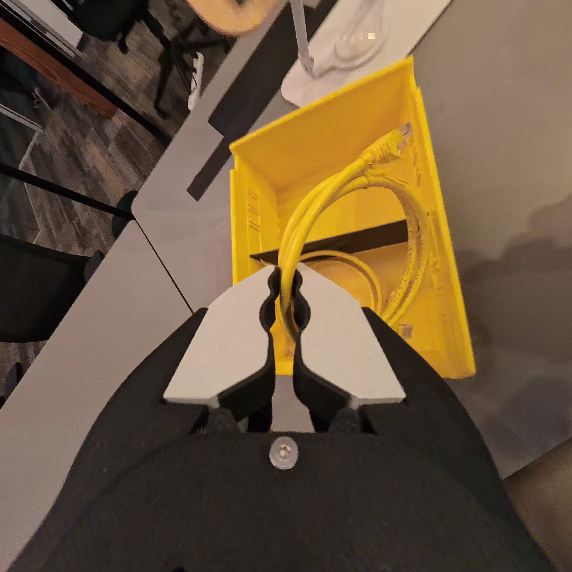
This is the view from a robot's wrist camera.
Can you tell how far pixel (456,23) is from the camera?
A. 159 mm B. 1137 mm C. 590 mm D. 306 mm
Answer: D
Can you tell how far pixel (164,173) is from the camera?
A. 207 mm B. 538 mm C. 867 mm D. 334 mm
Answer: B
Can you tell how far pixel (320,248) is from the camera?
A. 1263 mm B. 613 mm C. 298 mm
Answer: C
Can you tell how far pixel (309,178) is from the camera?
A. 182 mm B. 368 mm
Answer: B
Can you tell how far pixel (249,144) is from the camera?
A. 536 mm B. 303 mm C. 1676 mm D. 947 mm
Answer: B
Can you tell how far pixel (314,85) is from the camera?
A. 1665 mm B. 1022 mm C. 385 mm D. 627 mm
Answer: C
